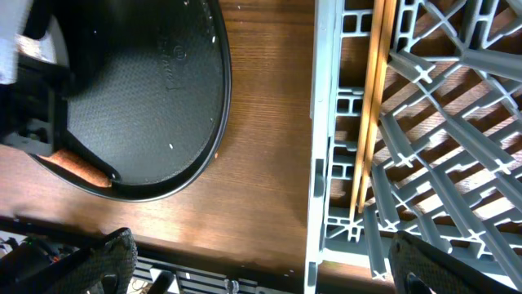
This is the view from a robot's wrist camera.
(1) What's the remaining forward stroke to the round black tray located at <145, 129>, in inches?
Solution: 9.1 in
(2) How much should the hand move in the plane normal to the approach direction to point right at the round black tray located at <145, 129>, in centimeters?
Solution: left 14.1 cm, down 4.5 cm
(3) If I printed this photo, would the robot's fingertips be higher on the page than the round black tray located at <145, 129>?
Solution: no
